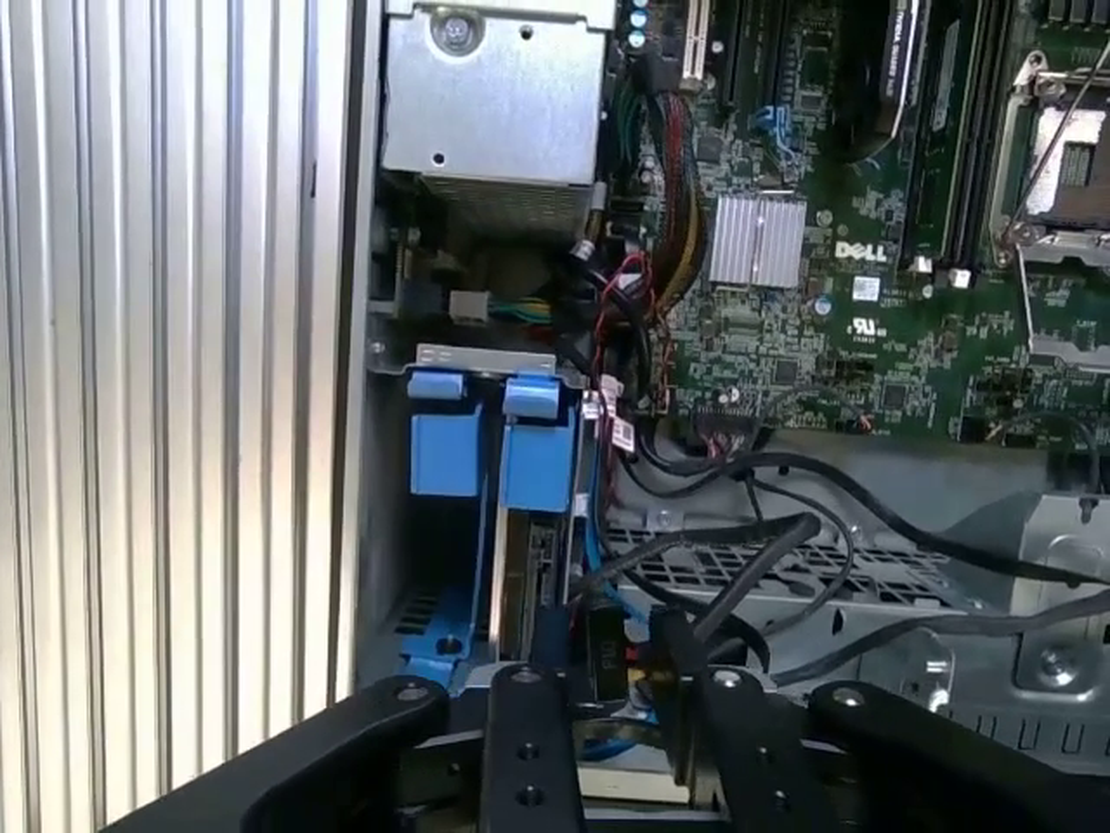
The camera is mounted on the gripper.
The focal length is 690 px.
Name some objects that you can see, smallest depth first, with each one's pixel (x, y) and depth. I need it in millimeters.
black cable: [982, 625]; 252 mm
black cable: [616, 295]; 274 mm
black cable: [564, 347]; 300 mm
silver heat sink: [758, 238]; 339 mm
green motherboard: [921, 354]; 356 mm
black cable: [646, 431]; 362 mm

